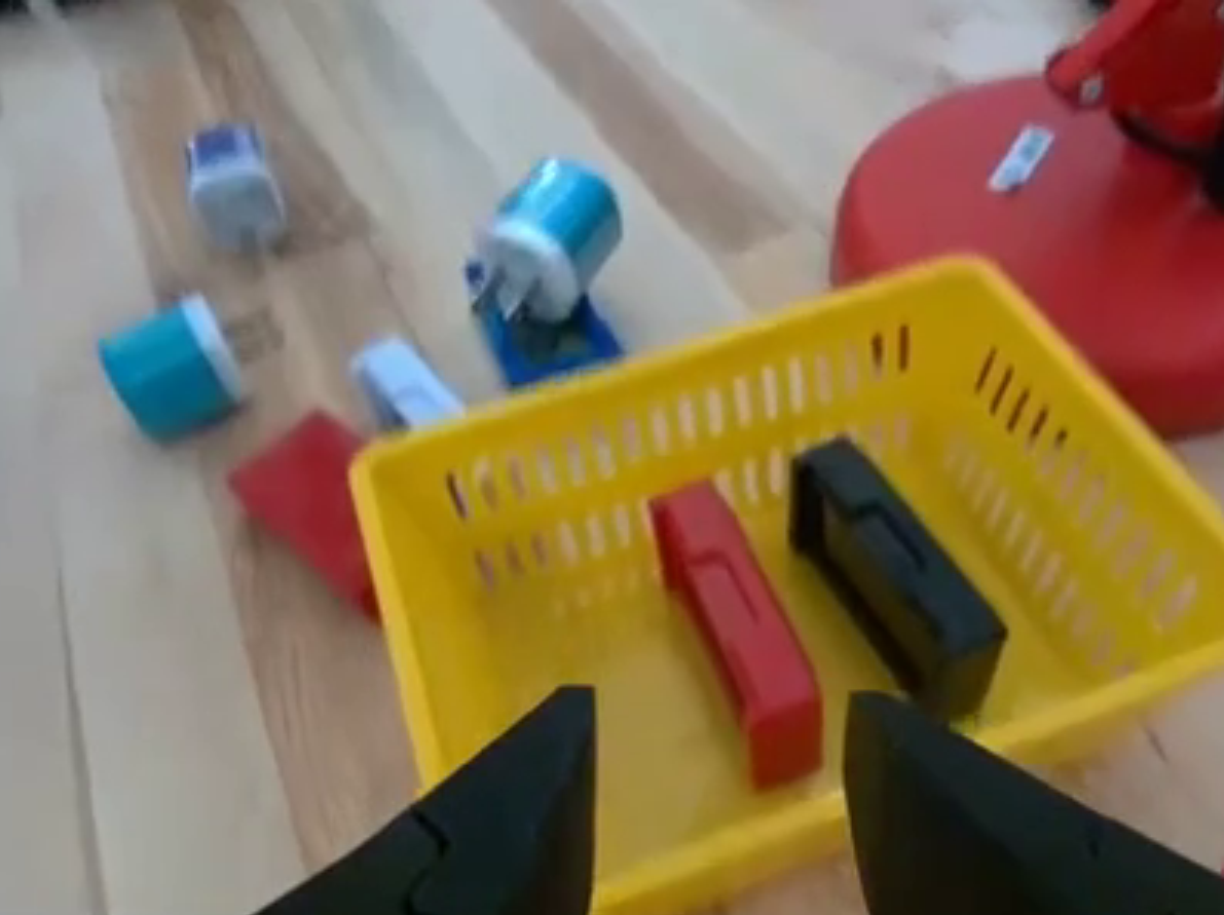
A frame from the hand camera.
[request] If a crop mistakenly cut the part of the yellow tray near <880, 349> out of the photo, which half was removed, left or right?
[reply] right
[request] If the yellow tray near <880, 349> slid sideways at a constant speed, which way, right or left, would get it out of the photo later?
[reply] left
